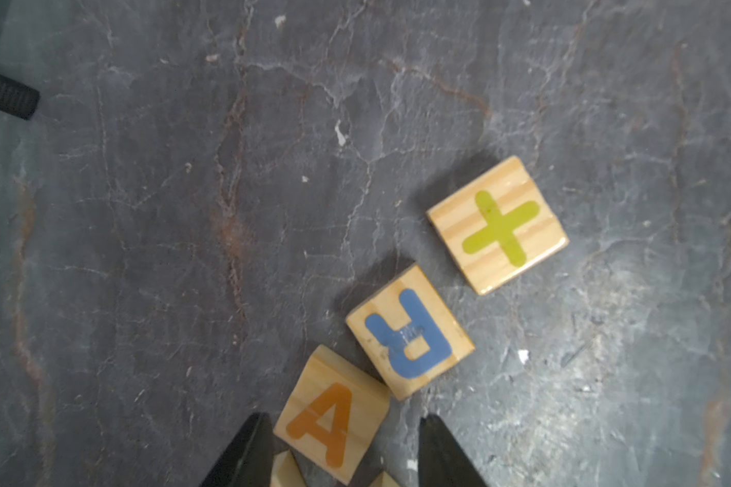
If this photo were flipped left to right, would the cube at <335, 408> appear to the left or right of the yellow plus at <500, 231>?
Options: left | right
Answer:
right
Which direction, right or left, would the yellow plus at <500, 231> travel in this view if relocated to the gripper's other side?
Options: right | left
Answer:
left
